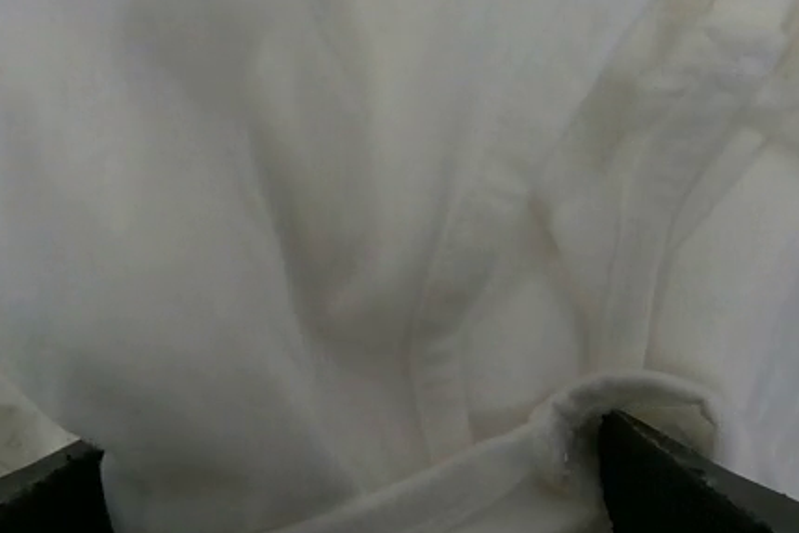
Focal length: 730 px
What's the fingertip-to-target distance if the target is the white garment near (52, 77)?
8.5 centimeters
